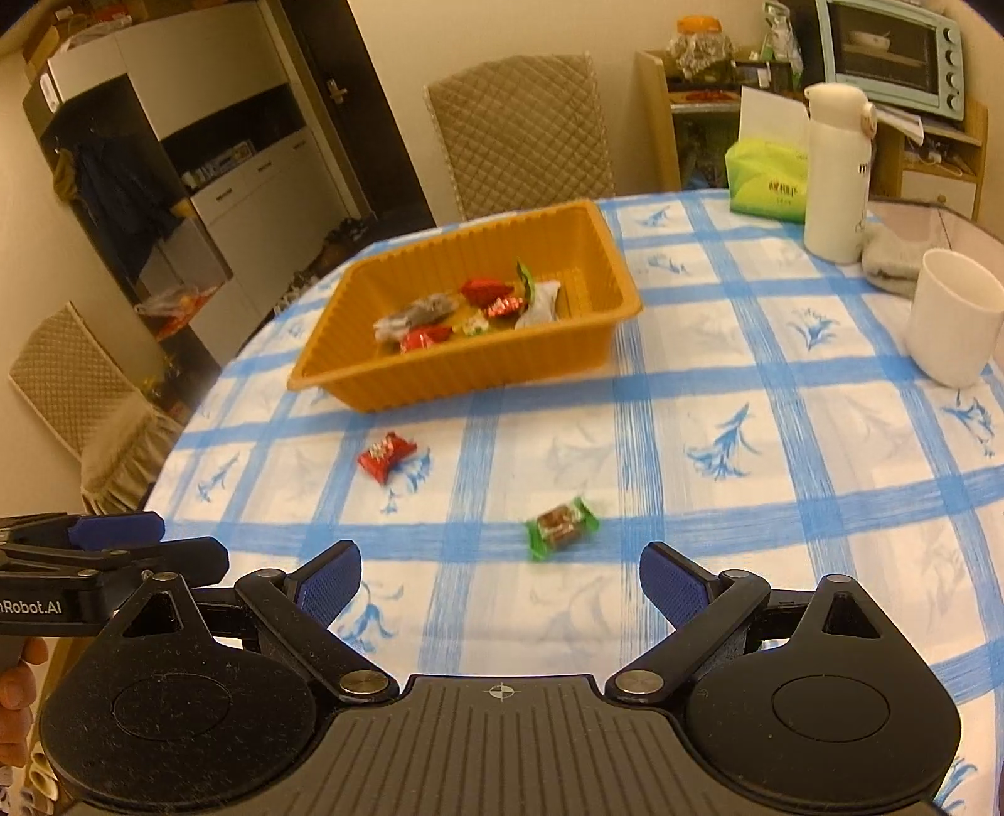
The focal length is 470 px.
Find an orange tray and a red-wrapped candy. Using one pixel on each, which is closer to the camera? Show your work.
Orange tray: at (566, 241), depth ≈ 44.9 cm
Red-wrapped candy: at (378, 460), depth ≈ 34.1 cm
Compare the depths: 34.1 < 44.9
Answer: red-wrapped candy
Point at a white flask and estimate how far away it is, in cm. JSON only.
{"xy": [841, 114], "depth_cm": 25.9}
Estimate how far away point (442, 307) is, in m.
0.455
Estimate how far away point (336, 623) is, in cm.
27.3
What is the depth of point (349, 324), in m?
0.438
